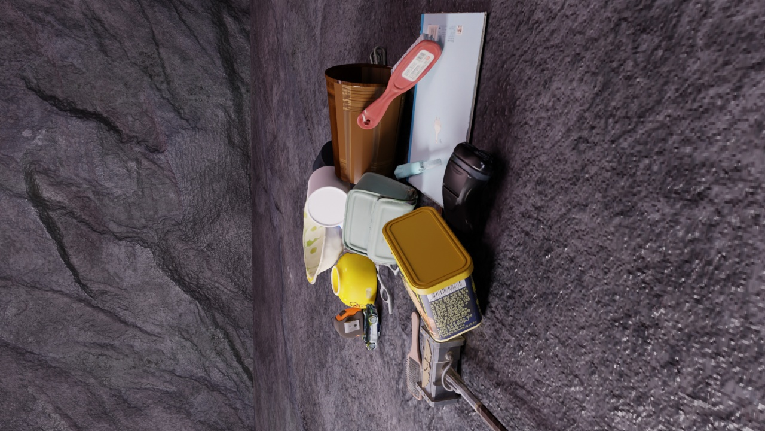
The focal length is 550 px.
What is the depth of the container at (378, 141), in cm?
88.8
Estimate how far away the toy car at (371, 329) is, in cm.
102.3
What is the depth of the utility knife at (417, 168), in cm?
80.4
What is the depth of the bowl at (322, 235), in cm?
110.5
